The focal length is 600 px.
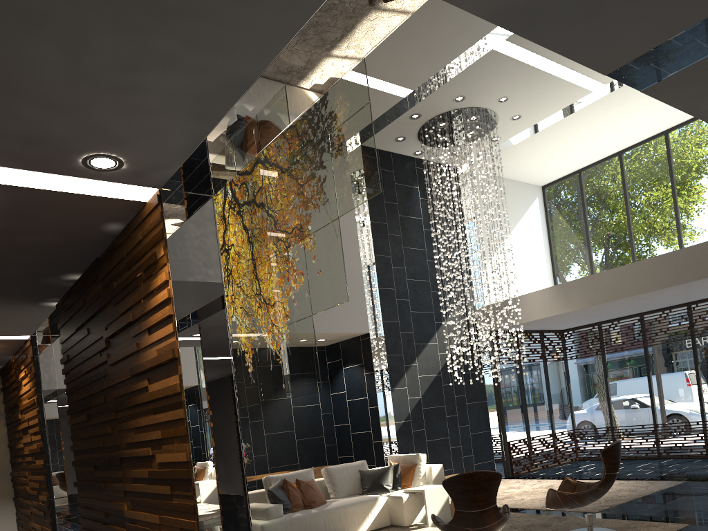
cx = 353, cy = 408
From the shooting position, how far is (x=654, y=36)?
2376mm

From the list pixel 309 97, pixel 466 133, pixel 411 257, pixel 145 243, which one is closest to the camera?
pixel 309 97

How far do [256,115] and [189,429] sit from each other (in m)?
1.59

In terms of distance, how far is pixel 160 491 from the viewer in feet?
11.8

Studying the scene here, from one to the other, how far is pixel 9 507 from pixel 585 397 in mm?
10720

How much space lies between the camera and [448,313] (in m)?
10.8

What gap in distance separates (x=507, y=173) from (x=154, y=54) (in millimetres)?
11021

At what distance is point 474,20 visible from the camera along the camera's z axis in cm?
704

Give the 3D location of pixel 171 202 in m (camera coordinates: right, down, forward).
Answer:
(-1.00, -1.13, 3.27)

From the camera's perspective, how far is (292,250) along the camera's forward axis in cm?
451

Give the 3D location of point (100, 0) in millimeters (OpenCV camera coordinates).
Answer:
(-779, -1255, 1833)

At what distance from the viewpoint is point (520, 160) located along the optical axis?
11316mm

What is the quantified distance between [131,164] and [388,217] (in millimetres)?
7661

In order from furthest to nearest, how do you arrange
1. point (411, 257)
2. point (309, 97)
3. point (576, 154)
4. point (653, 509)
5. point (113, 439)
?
point (576, 154), point (411, 257), point (653, 509), point (113, 439), point (309, 97)

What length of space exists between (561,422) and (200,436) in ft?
34.9

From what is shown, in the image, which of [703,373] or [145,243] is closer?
[145,243]

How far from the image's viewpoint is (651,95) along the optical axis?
285 centimetres

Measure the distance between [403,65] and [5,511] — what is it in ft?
27.6

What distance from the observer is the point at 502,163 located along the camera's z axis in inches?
447

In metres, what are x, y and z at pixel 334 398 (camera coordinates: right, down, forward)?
(-0.34, -0.18, 10.56)

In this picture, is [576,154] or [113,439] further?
[576,154]

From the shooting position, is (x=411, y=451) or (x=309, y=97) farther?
(x=411, y=451)

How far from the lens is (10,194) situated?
122 inches
